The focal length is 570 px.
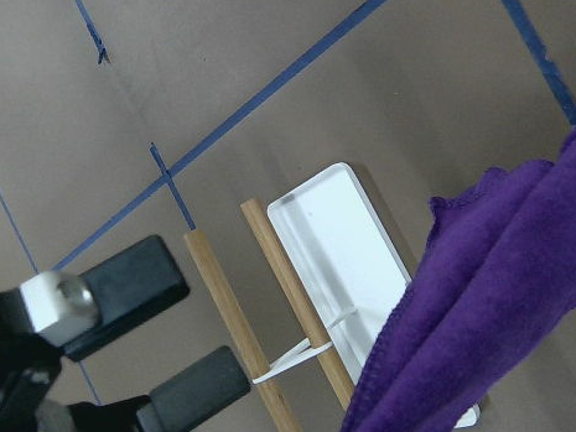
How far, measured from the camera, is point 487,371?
8.10 inches

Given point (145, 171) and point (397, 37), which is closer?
point (397, 37)

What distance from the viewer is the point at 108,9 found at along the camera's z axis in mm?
636

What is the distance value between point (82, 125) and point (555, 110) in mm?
572

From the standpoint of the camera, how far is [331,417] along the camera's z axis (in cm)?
59.6

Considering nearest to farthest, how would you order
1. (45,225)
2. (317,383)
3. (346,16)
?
(346,16)
(317,383)
(45,225)

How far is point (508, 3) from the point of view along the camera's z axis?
1.219 feet

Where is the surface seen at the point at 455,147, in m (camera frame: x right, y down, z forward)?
(0.125, -0.051, 0.425)

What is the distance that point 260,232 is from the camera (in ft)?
1.42

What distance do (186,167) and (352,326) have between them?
25.0cm

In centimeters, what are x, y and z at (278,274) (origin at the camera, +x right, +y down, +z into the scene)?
(-0.7, 4.4, 43.4)

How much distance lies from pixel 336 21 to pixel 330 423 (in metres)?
0.40

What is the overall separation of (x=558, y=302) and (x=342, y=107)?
0.28 m

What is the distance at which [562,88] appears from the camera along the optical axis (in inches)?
14.39

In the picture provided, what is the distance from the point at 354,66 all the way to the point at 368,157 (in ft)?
0.25

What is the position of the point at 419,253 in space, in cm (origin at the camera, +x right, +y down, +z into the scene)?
(10.8, 3.1, 47.1)

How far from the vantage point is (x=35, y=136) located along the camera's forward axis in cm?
82.0

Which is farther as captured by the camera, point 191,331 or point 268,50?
point 191,331

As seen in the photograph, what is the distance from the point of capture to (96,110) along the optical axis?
0.71 meters

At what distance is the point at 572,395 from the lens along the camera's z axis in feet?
1.38

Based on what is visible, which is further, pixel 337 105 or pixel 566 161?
pixel 337 105

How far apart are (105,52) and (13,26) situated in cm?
21.1

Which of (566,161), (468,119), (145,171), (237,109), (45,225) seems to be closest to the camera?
(566,161)
